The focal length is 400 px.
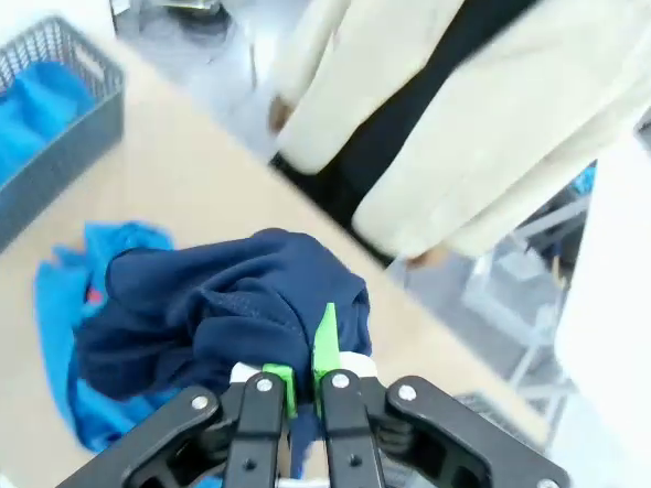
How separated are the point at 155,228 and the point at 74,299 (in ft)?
0.517

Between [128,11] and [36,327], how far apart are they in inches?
73.15

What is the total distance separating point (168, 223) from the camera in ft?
1.738

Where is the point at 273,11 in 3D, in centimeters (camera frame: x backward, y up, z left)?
(-193.6, 128.0, 28.1)

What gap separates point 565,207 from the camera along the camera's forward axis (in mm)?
1673

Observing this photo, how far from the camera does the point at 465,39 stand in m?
0.454

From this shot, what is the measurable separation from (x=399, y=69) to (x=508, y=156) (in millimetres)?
202

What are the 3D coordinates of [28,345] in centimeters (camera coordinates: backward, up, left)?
(-40.6, -13.1, 38.4)

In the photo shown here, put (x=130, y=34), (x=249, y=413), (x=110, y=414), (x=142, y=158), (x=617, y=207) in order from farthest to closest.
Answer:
(x=130, y=34)
(x=617, y=207)
(x=142, y=158)
(x=110, y=414)
(x=249, y=413)

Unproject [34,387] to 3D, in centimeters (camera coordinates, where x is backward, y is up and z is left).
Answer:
(-39.2, -18.3, 37.0)

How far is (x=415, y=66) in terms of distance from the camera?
0.519 metres

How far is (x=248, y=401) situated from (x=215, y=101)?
5.672 ft

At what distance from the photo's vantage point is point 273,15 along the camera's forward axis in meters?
1.922

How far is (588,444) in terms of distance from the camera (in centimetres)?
141.9

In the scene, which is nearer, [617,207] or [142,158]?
[142,158]

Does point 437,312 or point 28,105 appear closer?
point 28,105

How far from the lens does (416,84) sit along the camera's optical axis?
53.6 centimetres

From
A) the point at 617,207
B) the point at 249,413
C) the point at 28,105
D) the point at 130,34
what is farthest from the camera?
the point at 130,34

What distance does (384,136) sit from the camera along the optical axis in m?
0.613

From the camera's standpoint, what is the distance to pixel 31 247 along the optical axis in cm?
44.6

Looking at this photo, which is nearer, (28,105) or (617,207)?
(28,105)

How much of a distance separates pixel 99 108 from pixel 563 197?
1.955 meters

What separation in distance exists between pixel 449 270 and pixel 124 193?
1.579m
